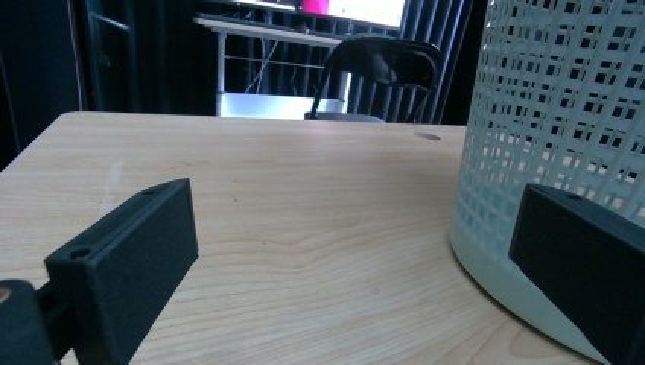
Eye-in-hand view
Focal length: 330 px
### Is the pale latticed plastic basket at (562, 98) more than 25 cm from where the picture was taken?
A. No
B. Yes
A.

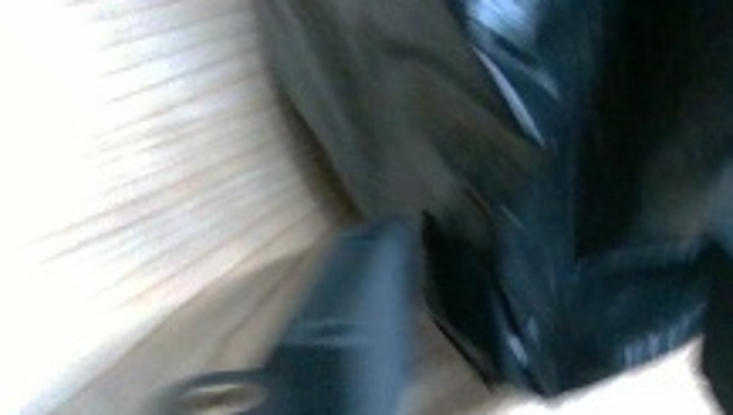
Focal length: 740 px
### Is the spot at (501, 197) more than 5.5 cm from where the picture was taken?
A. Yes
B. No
A.

